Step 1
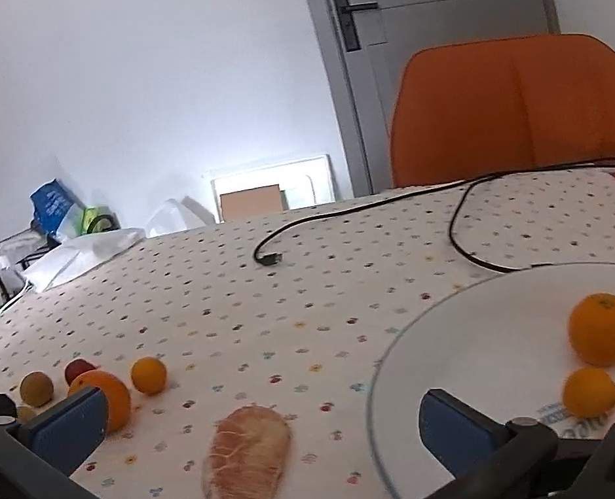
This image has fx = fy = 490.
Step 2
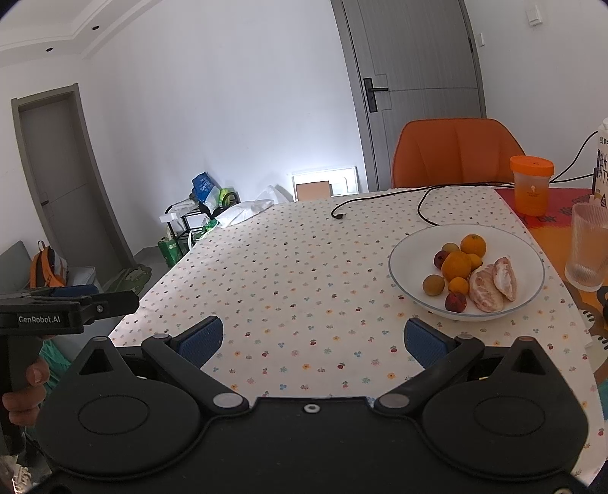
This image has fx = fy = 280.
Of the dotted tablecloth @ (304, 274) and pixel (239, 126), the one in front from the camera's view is the dotted tablecloth @ (304, 274).
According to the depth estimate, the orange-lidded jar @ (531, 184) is 0.4 metres from the camera.
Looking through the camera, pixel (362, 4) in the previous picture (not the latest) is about 1.5 metres away.
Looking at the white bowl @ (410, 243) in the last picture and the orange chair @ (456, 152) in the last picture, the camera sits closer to the white bowl.
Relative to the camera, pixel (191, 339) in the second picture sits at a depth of 0.1 metres.
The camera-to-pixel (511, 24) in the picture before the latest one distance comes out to 1.5 metres.
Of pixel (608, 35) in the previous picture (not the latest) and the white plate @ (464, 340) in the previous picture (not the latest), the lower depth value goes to the white plate @ (464, 340) in the previous picture (not the latest).
